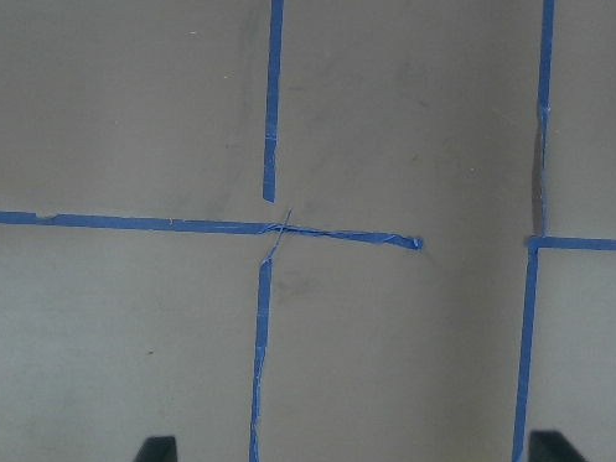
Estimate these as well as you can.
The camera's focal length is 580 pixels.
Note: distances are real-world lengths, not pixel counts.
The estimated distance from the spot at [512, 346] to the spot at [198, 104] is 0.346 m.
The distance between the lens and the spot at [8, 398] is 0.474 m.
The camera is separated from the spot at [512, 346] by 0.516 m.
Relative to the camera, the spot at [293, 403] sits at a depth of 0.499 m.
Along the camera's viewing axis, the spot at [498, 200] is 0.508 m out.
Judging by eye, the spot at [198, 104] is 0.478 m from the camera.
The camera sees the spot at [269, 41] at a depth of 0.481 m.
